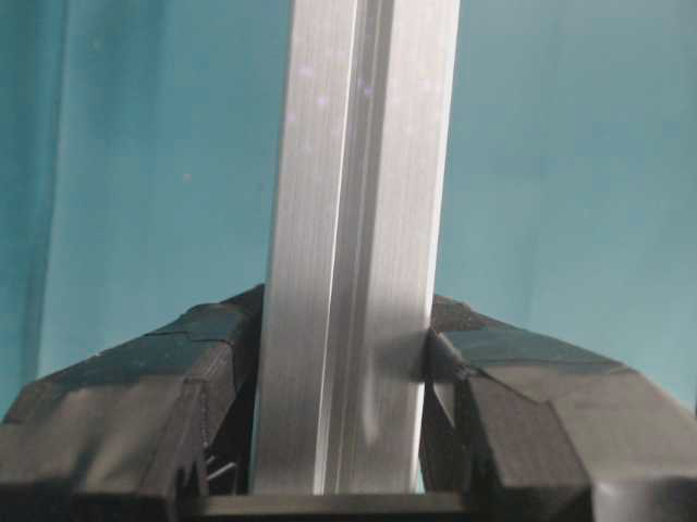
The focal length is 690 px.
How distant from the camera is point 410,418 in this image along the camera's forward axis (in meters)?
0.116

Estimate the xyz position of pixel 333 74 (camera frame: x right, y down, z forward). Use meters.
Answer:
(0.000, -0.029, 0.112)

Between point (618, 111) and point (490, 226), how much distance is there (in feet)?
0.388

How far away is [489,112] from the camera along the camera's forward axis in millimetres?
467

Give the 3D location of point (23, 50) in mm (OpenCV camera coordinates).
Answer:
(-195, -129, 431)

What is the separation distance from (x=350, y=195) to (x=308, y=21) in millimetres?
29

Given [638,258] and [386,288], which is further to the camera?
[638,258]

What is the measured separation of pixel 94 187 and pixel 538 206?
11.56 inches

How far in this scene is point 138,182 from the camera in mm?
445

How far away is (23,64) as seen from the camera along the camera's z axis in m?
0.431

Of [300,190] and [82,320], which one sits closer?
[300,190]

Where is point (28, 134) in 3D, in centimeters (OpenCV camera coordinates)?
(-19.3, -7.7, 43.4)

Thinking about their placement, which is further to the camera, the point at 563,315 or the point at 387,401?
the point at 563,315

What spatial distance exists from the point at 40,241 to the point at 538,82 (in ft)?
1.126

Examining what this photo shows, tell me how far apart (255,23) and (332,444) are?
37.6 cm

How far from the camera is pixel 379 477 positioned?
117 millimetres

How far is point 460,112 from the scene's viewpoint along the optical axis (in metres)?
0.466

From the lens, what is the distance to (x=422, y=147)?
0.371ft

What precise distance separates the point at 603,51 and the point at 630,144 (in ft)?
0.215

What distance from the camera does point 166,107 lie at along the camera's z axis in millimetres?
444

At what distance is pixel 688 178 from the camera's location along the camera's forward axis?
18.80 inches
